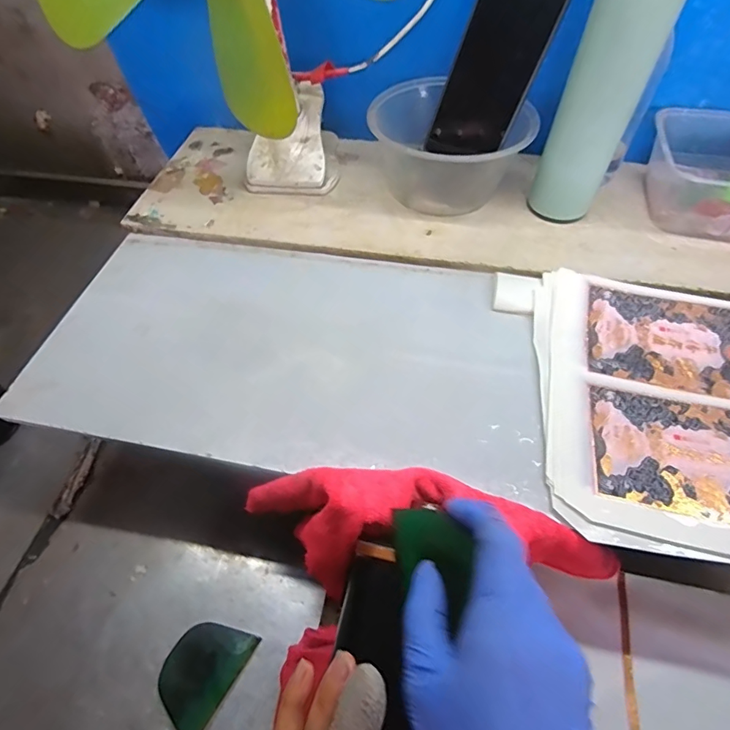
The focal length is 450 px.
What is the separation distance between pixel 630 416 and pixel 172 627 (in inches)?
16.20

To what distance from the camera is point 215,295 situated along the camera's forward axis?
438 mm

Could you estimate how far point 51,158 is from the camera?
0.734 metres

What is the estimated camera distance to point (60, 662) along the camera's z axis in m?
0.349

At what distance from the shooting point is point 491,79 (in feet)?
1.438

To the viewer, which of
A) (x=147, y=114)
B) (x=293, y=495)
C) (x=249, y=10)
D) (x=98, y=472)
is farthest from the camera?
(x=147, y=114)

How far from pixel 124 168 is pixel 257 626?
2.278 feet

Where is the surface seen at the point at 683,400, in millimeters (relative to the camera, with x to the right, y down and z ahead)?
(253, 29, 370)

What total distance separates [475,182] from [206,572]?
47.3 centimetres

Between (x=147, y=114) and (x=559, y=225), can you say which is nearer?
(x=559, y=225)

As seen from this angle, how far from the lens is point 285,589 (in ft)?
1.280

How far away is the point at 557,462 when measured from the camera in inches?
13.15

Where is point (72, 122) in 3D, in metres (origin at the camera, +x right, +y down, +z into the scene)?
(-0.437, -0.359, 0.671)

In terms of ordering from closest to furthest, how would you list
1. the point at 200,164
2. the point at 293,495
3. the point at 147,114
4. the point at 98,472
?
the point at 293,495
the point at 98,472
the point at 200,164
the point at 147,114

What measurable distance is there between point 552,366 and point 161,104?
1.955 feet

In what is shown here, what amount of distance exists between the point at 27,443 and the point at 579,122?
64.8cm

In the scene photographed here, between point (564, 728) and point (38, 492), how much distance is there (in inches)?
19.47

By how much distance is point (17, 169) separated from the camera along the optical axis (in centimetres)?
73.5

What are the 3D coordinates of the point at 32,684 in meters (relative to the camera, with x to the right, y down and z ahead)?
(-0.268, 0.256, 0.340)

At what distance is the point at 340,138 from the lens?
603 mm

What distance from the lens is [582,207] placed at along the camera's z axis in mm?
495

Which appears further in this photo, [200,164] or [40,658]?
[200,164]

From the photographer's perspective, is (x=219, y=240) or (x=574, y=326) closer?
(x=574, y=326)
